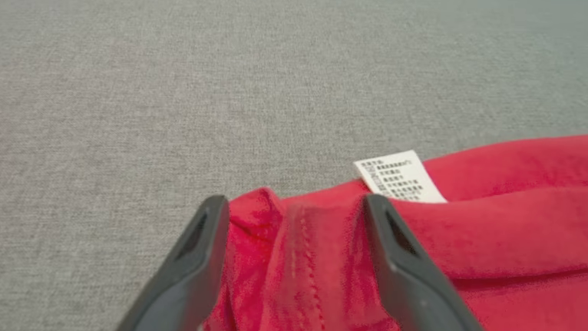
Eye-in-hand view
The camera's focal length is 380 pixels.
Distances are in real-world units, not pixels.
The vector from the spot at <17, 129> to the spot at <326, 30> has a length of 18.7 cm.
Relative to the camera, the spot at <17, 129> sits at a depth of 17.8 cm.
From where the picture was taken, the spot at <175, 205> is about 15.1 cm away.
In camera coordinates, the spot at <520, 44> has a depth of 26.2 cm.
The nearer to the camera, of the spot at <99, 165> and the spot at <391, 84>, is the spot at <99, 165>.
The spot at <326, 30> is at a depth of 25.7 cm.
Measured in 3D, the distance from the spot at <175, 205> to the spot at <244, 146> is 4.2 cm.
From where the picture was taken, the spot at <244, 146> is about 17.5 cm away.
